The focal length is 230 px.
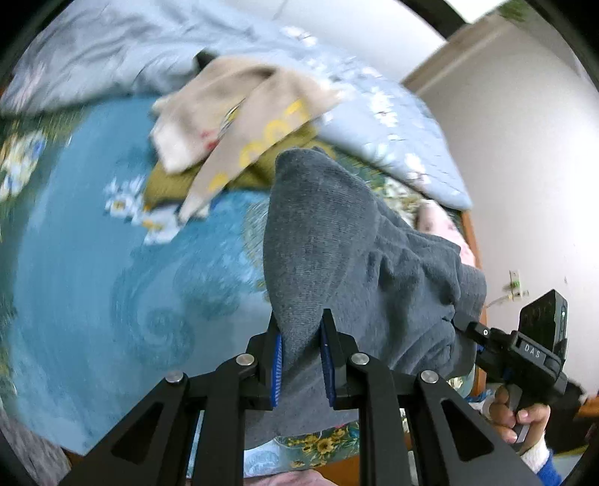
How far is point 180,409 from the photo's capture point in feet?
0.171

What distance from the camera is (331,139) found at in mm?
577

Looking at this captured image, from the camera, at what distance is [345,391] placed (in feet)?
0.232

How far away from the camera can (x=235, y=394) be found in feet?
0.197

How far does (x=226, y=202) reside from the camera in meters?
0.398

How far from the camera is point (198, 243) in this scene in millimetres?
346

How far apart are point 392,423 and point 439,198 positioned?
36.17 inches

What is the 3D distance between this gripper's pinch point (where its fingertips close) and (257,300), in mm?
273

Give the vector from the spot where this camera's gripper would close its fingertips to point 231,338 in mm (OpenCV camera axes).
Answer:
(-109, 102, 217)

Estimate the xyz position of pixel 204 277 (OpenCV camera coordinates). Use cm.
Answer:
(-14.7, 3.8, 33.9)

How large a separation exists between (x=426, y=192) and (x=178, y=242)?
79.1 cm

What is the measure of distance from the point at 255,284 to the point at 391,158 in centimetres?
56.9

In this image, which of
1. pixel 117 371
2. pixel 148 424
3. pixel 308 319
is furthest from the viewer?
pixel 117 371

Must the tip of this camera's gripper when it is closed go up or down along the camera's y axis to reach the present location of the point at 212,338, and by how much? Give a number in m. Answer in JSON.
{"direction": "down", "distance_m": 0.098}

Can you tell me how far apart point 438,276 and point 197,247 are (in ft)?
1.092

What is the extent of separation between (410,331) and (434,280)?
0.190 feet

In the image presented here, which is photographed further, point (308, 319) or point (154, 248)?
point (154, 248)

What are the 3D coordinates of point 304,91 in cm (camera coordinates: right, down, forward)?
(1.1, -30.6, 35.5)

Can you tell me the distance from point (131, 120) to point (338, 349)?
1.617ft

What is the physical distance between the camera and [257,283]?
0.398 m

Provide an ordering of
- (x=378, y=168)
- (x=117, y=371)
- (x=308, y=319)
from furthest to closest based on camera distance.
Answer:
1. (x=378, y=168)
2. (x=117, y=371)
3. (x=308, y=319)

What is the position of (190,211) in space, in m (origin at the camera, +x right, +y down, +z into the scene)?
(-0.177, -0.070, 0.347)

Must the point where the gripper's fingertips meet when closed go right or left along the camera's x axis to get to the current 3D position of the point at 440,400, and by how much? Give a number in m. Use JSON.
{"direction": "right", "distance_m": 0.048}

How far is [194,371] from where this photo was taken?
29.4cm

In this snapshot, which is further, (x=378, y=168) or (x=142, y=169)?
(x=378, y=168)

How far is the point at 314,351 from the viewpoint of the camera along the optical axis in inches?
4.48
